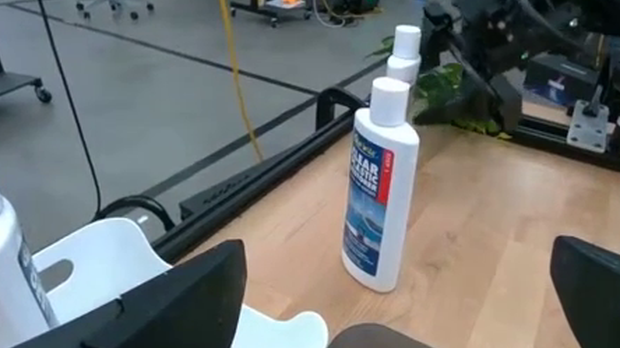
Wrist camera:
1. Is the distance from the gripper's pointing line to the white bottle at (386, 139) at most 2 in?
Yep
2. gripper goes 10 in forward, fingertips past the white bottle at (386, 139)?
Yep
